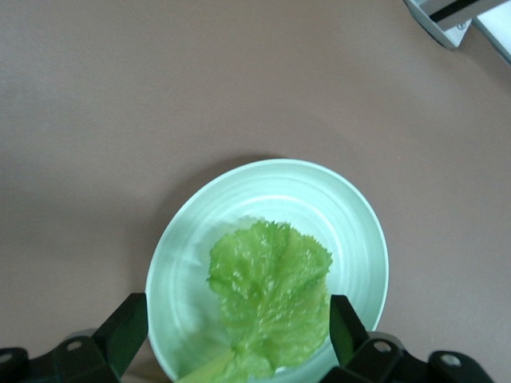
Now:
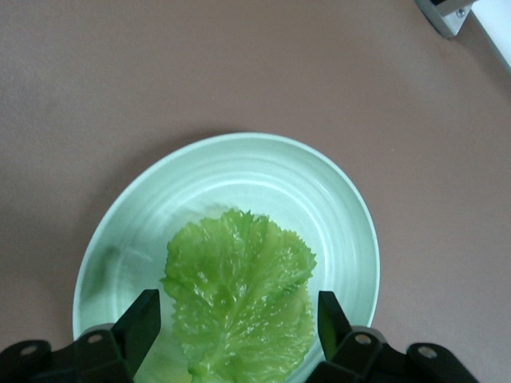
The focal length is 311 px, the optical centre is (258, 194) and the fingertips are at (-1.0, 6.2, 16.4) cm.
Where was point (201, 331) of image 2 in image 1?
[240, 318]
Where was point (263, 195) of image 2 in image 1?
[285, 206]
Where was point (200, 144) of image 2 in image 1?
[231, 172]
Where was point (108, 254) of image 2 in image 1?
[166, 261]
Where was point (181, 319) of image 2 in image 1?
[224, 310]
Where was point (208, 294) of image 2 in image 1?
[243, 289]
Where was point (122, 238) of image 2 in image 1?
[175, 248]
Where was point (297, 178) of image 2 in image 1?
[313, 190]
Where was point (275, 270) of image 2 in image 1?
[296, 269]
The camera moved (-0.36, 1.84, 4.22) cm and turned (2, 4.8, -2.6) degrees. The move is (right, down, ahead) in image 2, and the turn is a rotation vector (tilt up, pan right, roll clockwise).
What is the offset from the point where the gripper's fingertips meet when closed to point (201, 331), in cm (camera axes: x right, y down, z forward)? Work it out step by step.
In image 1: (240, 318)
Lens distortion: small
Without the rotation = (240, 318) rotated by (-2, -4.8, 2.6) degrees = (207, 330)
Parallax in x = 207 − 201 = 6 px, too small to triangulate
Depth by eye ≈ 17.9 cm
Right of the camera = (x − centre x) × depth / focal length = (201 − 258) × 17.9 / 311 = -3.3 cm
Down from the camera = (y − centre y) × depth / focal length = (331 − 194) × 17.9 / 311 = 7.9 cm
From the fingertips = (right, down, depth) − fingertips = (-3.3, 7.9, 17.9) − (-1.0, 6.2, 16.4) = (-2.3, 1.7, 1.5) cm
Would the fingertips close on that exact spot? maybe
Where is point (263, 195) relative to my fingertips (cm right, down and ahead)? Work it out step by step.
In image 1: (285, 206)
Lens distortion: small
Without the rotation = (285, 206) rotated by (-2, -4.8, 2.6) degrees = (258, 217)
Parallax in y = 217 − 195 = 22 px
Pixels from centre = 217 − 194 = 23 px
Depth = (focal length × move down − pixels from centre × move ahead) / parallax = (311 × 1.84 − 23 × 4.22) / 22 = (572.24 − 97.06) / 22 = 475.18 / 22 = 21.6 cm
Right of the camera = (x − centre x) × depth / focal length = (263 − 258) × 21.6 / 311 = 0.3 cm
Down from the camera = (y − centre y) × depth / focal length = (195 − 194) × 21.6 / 311 = 0.1 cm
From the fingertips = (right, down, depth) − fingertips = (0.3, 0.1, 21.6) − (-1.0, 6.2, 16.4) = (1.3, -6.1, 5.2) cm
Would the fingertips close on that exact spot? no
